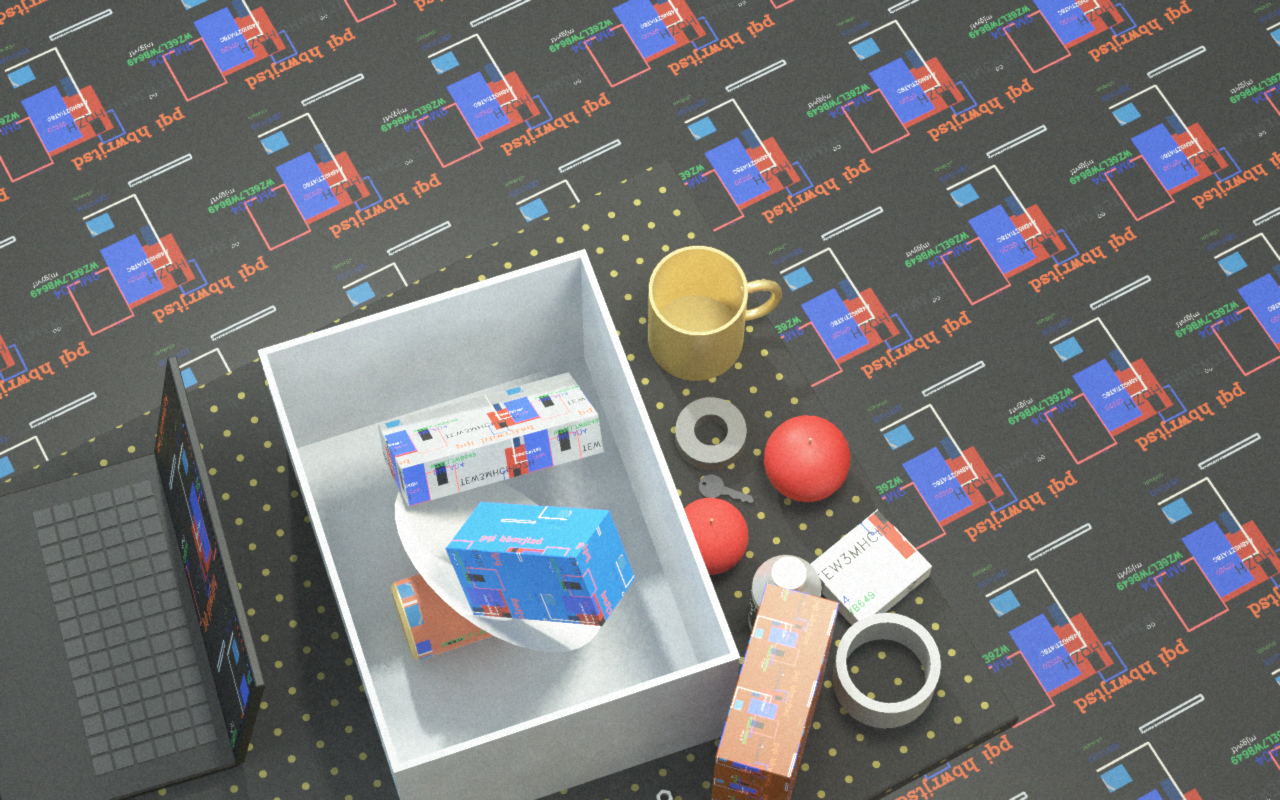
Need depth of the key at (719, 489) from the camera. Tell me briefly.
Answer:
2.57 m from the camera.
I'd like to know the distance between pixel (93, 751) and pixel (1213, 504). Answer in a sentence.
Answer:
I'd say 1.65 m.
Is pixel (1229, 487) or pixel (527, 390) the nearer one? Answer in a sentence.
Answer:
The closer one is pixel (527, 390).
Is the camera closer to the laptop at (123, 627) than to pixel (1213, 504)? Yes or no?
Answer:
Yes.
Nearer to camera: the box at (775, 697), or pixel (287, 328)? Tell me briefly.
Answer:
The box at (775, 697).
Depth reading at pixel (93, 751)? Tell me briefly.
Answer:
Approximately 2.46 m.
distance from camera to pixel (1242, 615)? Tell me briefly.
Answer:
Around 3.49 m.
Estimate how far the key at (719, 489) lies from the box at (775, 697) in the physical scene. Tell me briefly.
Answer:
Estimated: 0.35 m.
